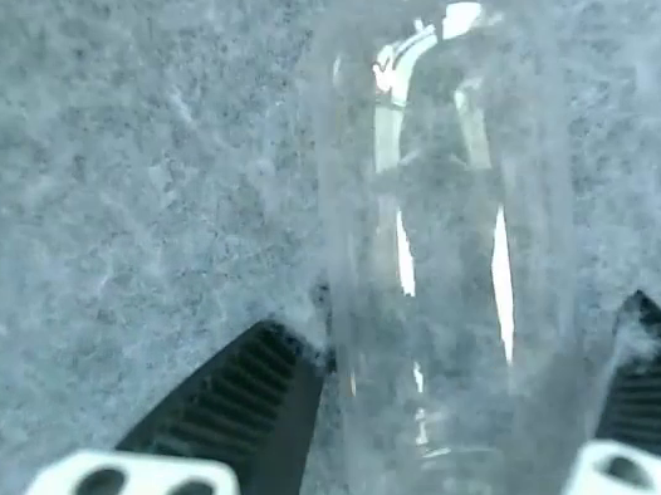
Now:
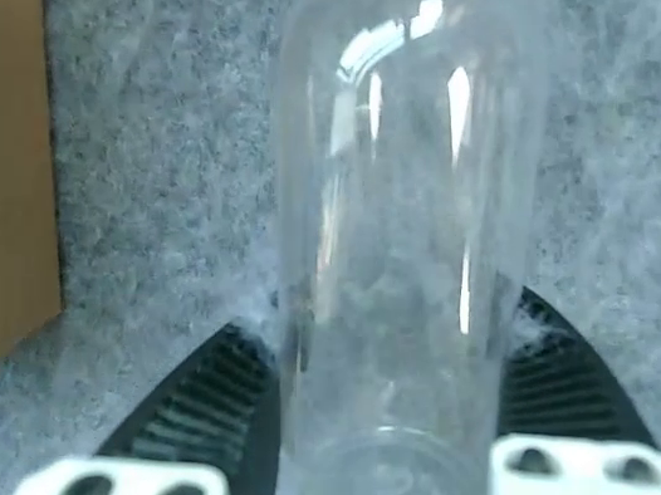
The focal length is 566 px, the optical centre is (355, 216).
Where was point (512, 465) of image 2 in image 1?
on the gripper
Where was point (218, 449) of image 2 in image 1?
on the gripper
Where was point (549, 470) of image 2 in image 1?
on the gripper
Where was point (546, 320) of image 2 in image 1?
on the gripper
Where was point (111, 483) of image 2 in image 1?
on the gripper
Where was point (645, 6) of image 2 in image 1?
out of view
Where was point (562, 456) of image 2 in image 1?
on the gripper
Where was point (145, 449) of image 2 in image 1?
on the gripper
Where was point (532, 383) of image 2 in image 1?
on the gripper
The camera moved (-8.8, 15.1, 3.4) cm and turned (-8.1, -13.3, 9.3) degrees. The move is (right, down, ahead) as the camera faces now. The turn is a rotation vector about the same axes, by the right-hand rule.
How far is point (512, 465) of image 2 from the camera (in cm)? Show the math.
Match in image 1: it moves with the camera, so can't triangulate
Depth by eye ≈ 7.6 cm
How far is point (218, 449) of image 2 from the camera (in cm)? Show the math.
Match in image 1: it moves with the camera, so can't triangulate
Depth by eye ≈ 8.4 cm
